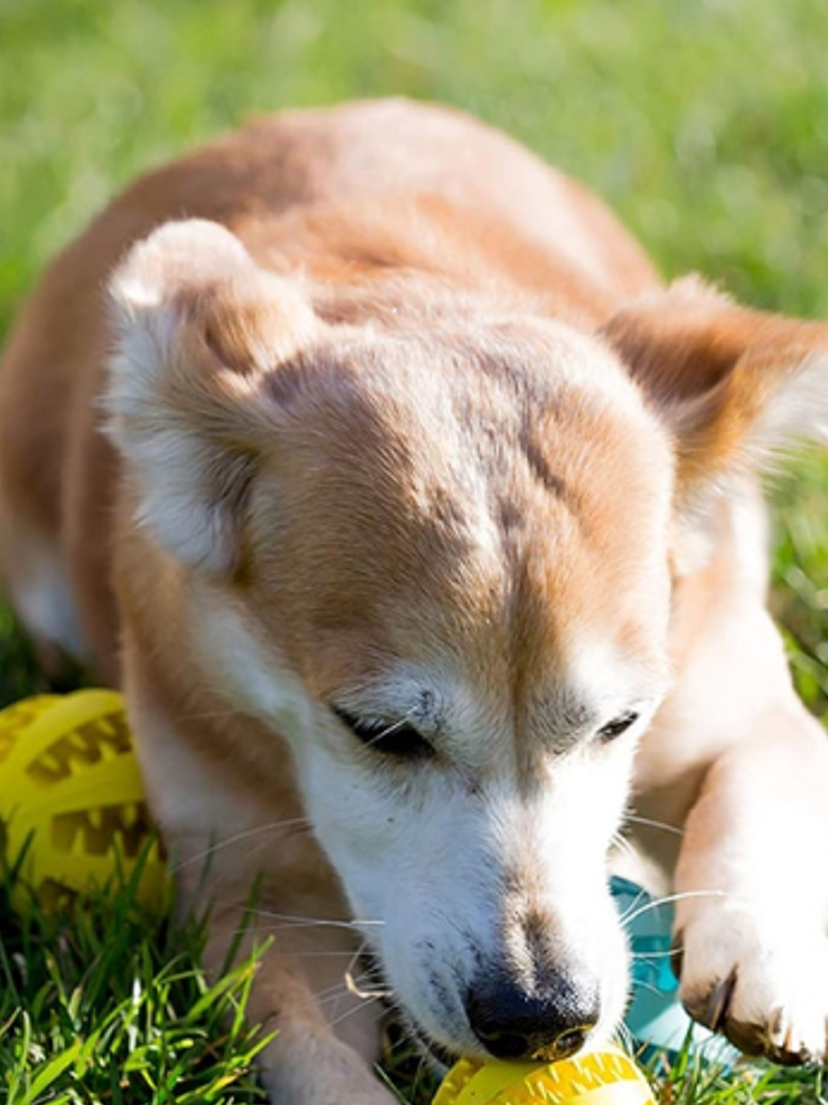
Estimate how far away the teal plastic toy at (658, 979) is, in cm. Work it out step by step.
Edges: (615, 875), (702, 1062)
Actual size: about 30.7 cm
Size in the image = sqrt((702 - 615)^2 + (1062 - 875)^2) = 206 px
Focal length: about 2050 px
Distance = focal length * actual size / size in the image = 2050 * 30.7 / 206 = 305.5 cm
